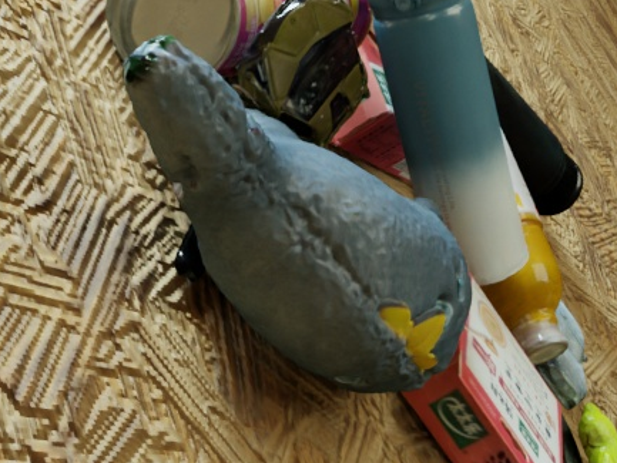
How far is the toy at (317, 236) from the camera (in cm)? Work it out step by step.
Edge pixels: (123, 76), (471, 302)
True size ≈ 19.4 cm
Size in the image = √((471 - 123)² + (302 - 76)²) = 415 px
Focal length ≈ 1310 px
Distance from the camera = focal length · true size / size in the image = 1310 · 19.4 / 415 = 61.2 cm
